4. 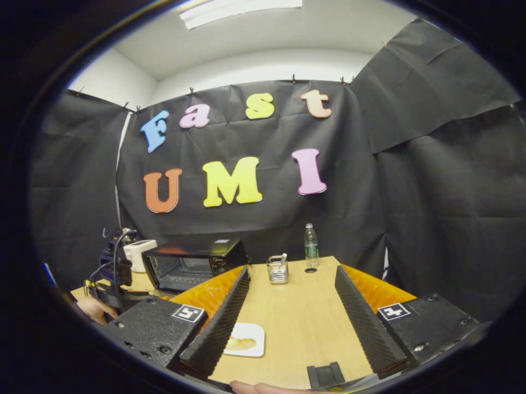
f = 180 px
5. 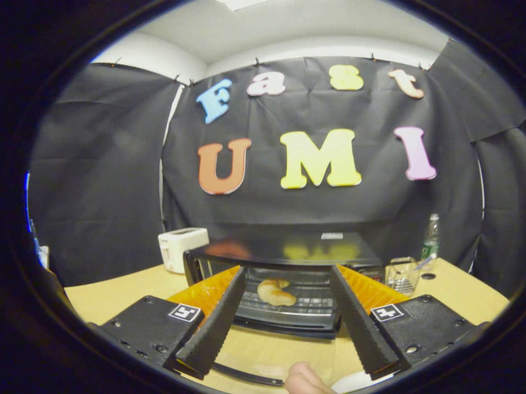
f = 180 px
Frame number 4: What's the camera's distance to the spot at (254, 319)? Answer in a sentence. The z-distance from the camera to the spot at (254, 319) is 385 millimetres.
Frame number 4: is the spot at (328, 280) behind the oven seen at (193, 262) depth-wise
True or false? False.
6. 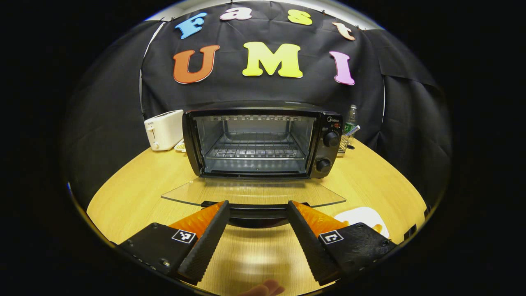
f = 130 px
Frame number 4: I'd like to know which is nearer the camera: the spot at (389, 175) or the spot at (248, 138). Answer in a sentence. Looking at the spot at (389, 175) and the spot at (248, 138), the camera sits closer to the spot at (389, 175).
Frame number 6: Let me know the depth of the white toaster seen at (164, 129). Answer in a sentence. The white toaster seen at (164, 129) has a depth from the camera of 393 millimetres.
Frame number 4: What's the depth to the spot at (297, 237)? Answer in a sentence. The z-distance from the camera to the spot at (297, 237) is 976 millimetres.
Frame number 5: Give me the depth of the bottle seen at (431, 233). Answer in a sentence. In camera coordinates, the bottle seen at (431, 233) has a depth of 365 millimetres.
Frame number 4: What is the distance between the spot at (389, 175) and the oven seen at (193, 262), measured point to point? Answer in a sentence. The distance from the spot at (389, 175) to the oven seen at (193, 262) is 1151 millimetres.
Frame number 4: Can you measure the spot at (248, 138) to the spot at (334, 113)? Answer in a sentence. As the crow flies, the spot at (248, 138) to the spot at (334, 113) is 621 millimetres.
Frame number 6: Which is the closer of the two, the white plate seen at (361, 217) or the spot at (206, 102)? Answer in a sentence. For the white plate seen at (361, 217) versus the spot at (206, 102), closer to the camera is the white plate seen at (361, 217).
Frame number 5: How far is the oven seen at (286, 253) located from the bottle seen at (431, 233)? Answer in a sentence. The real-world distance between the oven seen at (286, 253) and the bottle seen at (431, 233) is approximately 522 millimetres.
